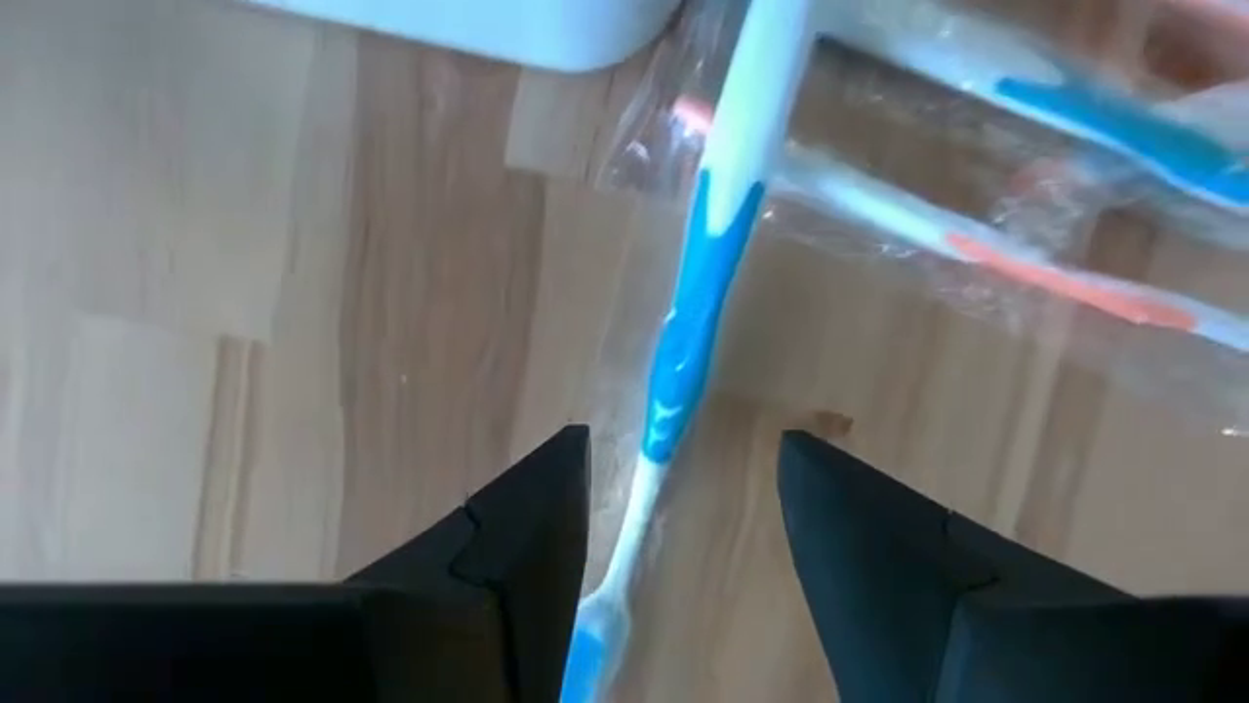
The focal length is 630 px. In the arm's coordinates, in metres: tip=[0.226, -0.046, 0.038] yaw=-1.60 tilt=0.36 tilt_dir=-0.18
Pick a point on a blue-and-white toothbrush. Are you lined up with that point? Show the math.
Blue-and-white toothbrush: pixel (695, 334)
Spot straight below the gripper: (670, 447)
Offset right in the image ≈ 0.004 m
Offset up in the image ≈ 0.023 m
Image right, in the arm's axes = (cos(yaw), sin(yaw)) = (cos(-1.60), sin(-1.60)) = (-0.029, -1.000)
Image up, in the arm's axes = (-sin(yaw), cos(yaw)) = (1.000, -0.029)
Move = offset right × image right + offset up × image up = 0.004 × (-0.029, -1.000) + 0.023 × (1.000, -0.029) = (0.023, -0.005) m
New position = tip + move = (0.226, -0.046) + (0.023, -0.005) = (0.249, -0.051) m
Length of the move = √(0.023² + (-0.005)²) = 0.024 m
Lined up (within 0.02 m)? 0.024 ≥ 0.02, so no
